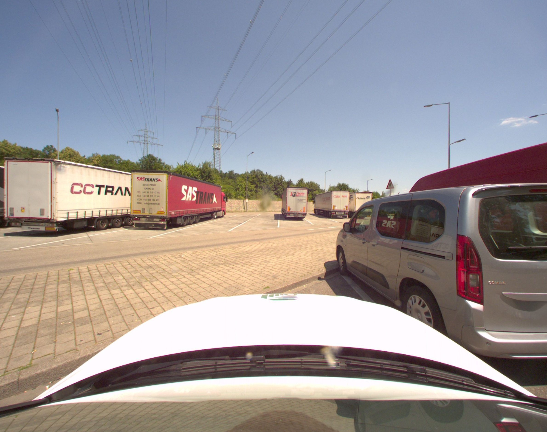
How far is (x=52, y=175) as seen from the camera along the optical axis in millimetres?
11478

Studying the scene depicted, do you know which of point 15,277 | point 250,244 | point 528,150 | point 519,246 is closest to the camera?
point 519,246

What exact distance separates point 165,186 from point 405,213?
1523 cm

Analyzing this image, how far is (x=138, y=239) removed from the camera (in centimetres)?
1175

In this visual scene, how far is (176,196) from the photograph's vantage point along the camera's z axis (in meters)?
16.5

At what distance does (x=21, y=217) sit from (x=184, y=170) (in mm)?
31403

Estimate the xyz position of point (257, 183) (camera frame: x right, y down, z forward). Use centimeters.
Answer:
(-399, -793, 5552)

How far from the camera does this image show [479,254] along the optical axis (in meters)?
2.01

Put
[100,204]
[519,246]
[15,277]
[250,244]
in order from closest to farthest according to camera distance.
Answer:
[519,246], [15,277], [250,244], [100,204]

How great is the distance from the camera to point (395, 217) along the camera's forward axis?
122 inches

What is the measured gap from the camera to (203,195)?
21.9 m

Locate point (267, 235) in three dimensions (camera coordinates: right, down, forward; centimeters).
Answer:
(-31, 110, 1277)

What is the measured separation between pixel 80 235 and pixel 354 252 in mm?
15089

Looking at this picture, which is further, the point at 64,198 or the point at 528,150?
the point at 64,198

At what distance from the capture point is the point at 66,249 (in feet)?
29.0

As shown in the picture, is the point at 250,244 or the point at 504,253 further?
the point at 250,244

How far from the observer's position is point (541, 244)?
1.89 m

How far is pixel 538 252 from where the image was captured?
1.95m

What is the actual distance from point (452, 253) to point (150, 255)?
25.5 ft

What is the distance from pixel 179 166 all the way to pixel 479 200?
46158 mm

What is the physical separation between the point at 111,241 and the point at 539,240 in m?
14.0

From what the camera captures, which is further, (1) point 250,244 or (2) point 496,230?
(1) point 250,244

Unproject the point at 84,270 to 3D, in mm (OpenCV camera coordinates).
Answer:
(-4265, 1199, 5124)
